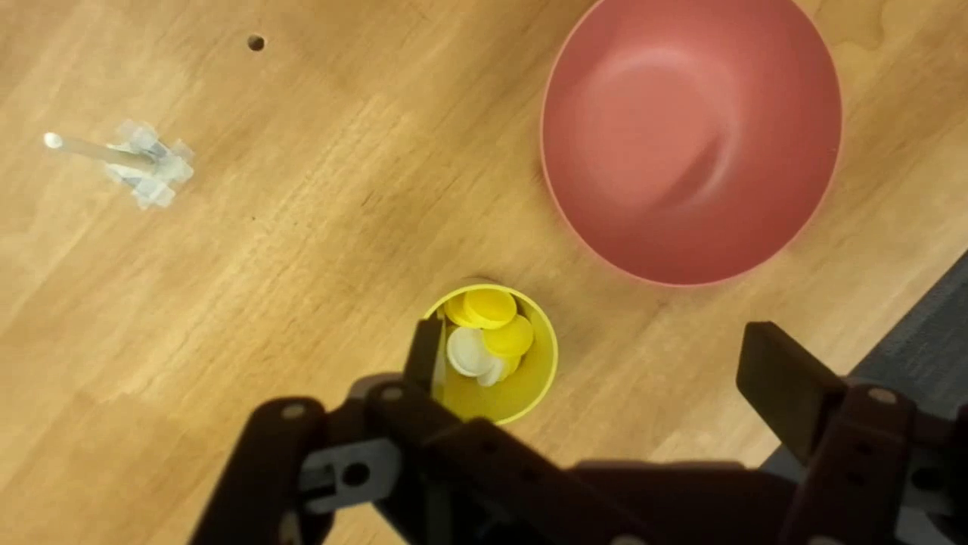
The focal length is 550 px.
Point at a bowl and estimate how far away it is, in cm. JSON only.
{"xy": [650, 129], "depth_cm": 36.0}
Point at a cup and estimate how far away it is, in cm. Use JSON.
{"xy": [536, 382], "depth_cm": 30.7}
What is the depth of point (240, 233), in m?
0.348
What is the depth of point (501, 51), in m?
0.344
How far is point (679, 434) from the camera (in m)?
0.404
